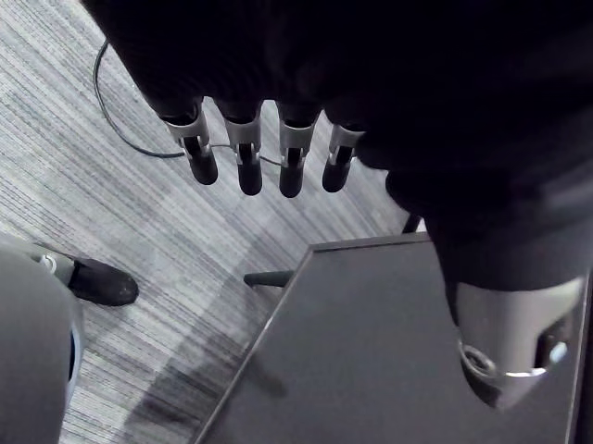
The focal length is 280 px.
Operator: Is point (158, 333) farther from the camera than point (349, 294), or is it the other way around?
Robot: point (158, 333)
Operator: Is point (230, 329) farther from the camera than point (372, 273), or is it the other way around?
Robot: point (230, 329)
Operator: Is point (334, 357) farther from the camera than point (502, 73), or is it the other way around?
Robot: point (334, 357)
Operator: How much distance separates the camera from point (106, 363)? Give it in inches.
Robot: 19.9 in
